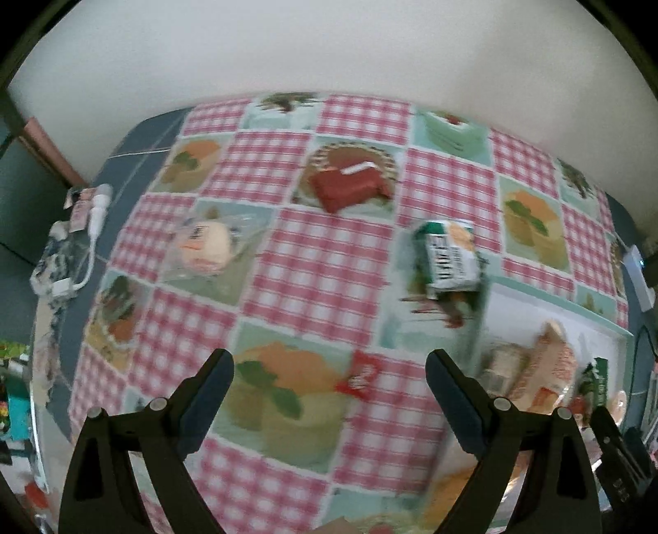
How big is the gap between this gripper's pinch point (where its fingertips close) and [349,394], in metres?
0.089

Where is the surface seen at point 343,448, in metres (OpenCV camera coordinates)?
(0.013, 0.139, 0.179)

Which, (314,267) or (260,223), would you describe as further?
(260,223)

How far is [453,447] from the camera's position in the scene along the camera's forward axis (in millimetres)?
165

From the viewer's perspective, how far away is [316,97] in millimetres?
304

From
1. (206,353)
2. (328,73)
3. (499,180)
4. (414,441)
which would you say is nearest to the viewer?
(414,441)

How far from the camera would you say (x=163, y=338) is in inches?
8.86

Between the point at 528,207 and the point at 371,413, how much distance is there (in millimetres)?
306

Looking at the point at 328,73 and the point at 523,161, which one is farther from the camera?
the point at 328,73

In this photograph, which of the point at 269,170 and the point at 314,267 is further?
the point at 269,170

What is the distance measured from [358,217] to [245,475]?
27.8 centimetres

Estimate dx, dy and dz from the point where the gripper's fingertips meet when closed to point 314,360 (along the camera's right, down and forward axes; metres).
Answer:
(-0.011, 0.032, 0.078)

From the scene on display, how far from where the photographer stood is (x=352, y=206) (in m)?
0.257

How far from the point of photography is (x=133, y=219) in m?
0.293

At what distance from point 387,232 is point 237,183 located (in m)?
0.193

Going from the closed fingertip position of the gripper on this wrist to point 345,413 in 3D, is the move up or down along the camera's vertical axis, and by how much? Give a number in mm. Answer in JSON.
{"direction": "down", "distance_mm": 74}

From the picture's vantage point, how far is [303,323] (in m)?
0.220

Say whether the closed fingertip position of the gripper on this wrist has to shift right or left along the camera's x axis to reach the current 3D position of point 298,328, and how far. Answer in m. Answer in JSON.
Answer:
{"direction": "left", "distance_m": 0.026}

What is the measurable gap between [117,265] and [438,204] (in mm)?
426

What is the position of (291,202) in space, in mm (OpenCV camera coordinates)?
(-40, -87, 267)

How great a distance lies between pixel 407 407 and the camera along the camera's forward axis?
187mm

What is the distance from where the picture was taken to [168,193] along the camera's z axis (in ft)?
0.983

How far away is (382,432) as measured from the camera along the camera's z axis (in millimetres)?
181

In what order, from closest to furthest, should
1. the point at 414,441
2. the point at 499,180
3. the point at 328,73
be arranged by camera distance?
the point at 414,441 → the point at 499,180 → the point at 328,73

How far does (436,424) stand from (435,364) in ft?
0.410

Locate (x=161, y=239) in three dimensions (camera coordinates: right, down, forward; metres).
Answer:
(-0.213, -0.055, 0.271)

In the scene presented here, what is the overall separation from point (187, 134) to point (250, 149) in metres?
0.158
